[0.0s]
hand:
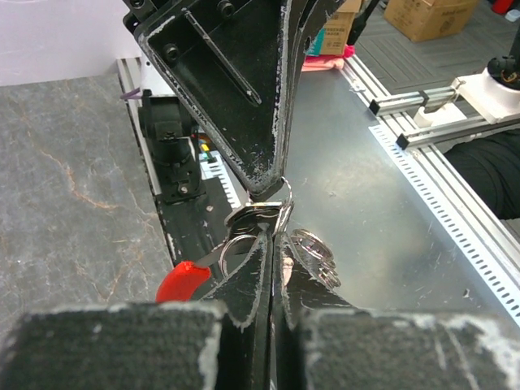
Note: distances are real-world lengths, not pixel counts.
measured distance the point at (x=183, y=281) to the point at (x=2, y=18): 28.3in.
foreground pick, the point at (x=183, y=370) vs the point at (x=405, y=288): The point at (x=183, y=370).
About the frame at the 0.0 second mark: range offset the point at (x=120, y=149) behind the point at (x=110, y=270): 5.2in.
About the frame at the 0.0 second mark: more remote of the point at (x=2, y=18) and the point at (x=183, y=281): The point at (x=2, y=18).
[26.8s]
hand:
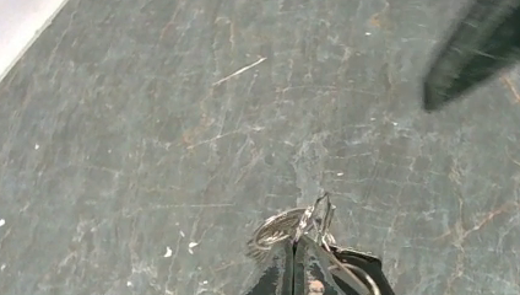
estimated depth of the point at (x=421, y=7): 24.3in.
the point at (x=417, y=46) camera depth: 23.0in.
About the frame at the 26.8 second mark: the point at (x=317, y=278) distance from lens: 4.3in.
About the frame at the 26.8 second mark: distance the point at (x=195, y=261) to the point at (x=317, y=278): 16.0in.
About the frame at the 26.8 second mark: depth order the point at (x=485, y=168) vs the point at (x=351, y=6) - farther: The point at (x=351, y=6).
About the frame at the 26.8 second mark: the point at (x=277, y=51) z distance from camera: 24.9in.
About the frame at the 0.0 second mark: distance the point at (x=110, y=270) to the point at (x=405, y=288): 17.4in.
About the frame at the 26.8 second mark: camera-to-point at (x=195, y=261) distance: 19.7in.
